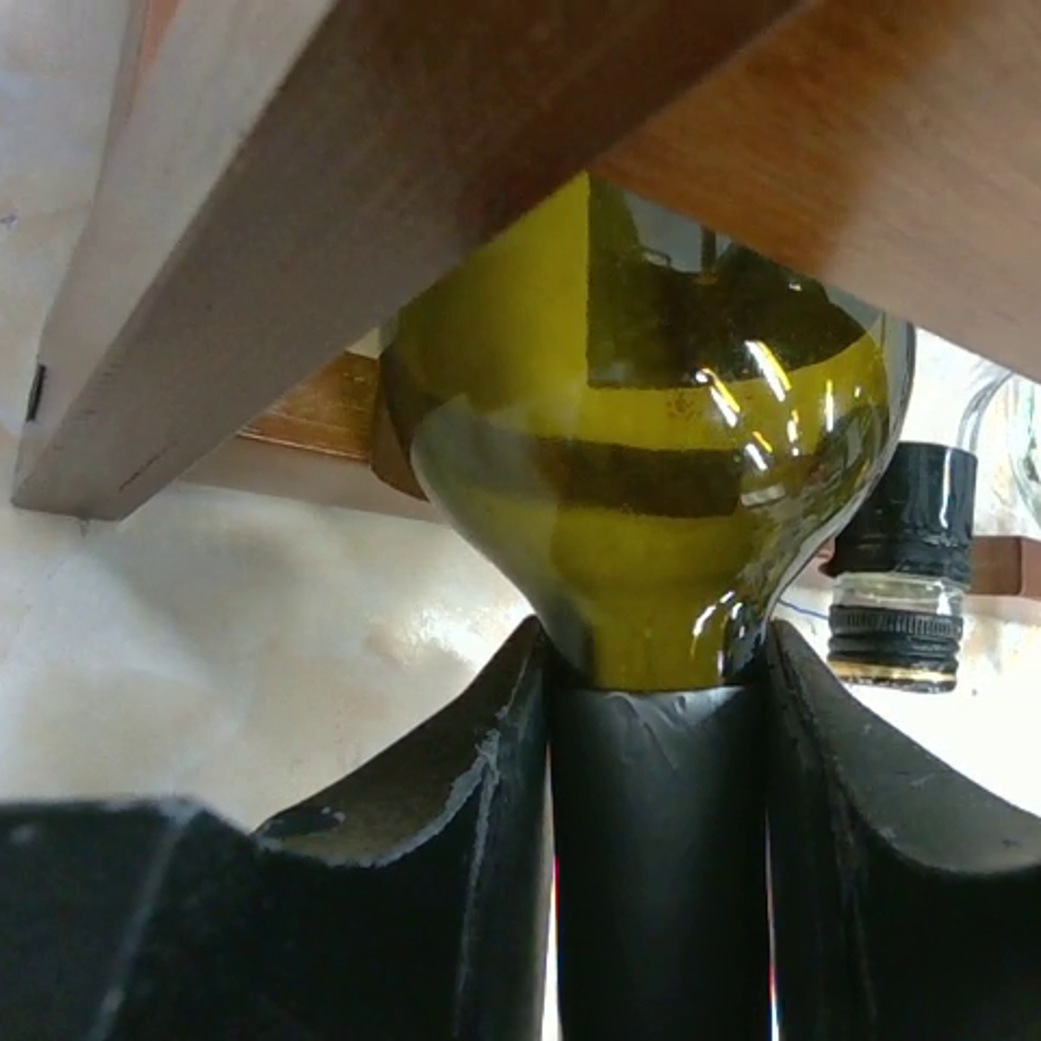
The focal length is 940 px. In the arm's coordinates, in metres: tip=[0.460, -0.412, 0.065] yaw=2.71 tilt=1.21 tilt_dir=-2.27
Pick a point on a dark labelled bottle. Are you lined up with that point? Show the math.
Dark labelled bottle: pixel (649, 391)
Where the gripper would land if it went straight down: (527, 666)
Offset right in the image ≈ -0.034 m, after correcting for the viewing angle (in raw pixels, the point is right of the landing spot)
Offset up in the image ≈ 0.019 m
Image right, in the arm's axes = (cos(yaw), sin(yaw)) = (cos(2.71), sin(2.71)) = (-0.908, 0.418)
Image up, in the arm's axes = (-sin(yaw), cos(yaw)) = (-0.418, -0.908)
Move = offset right · image right + offset up · image up = -0.034 · (-0.908, 0.418) + 0.019 · (-0.418, -0.908) = (0.023, -0.031) m
Target = tip + move = (0.460, -0.412) + (0.023, -0.031) = (0.483, -0.443) m
Distance to move = √(0.023² + (-0.031)²) = 0.039 m
Lined up (within 0.02 m)? 0.039 ≥ 0.02, so no
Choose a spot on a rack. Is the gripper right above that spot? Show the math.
Rack: pixel (898, 139)
Where the gripper would land if it went straight down: (527, 666)
Offset right in the image ≈ -0.046 m, after correcting for the viewing angle (in raw pixels, the point is right of the landing spot)
Offset up in the image ≈ 0.017 m
Image right, in the arm's axes = (cos(yaw), sin(yaw)) = (cos(2.71), sin(2.71)) = (-0.908, 0.418)
Image up, in the arm's axes = (-sin(yaw), cos(yaw)) = (-0.418, -0.908)
Move = offset right · image right + offset up · image up = -0.046 · (-0.908, 0.418) + 0.017 · (-0.418, -0.908) = (0.035, -0.035) m
Target = tip + move = (0.460, -0.412) + (0.035, -0.035) = (0.495, -0.447) m
Distance to move = √(0.035² + (-0.035)²) = 0.049 m
Lined up (within 0.02 m)? 0.049 ≥ 0.02, so no
